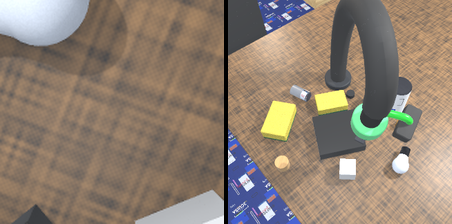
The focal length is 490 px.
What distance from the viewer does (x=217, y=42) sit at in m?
0.257

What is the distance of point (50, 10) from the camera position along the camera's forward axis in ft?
0.696

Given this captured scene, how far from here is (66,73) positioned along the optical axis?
0.839ft

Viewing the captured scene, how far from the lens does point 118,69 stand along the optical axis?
257mm

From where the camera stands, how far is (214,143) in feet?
0.856
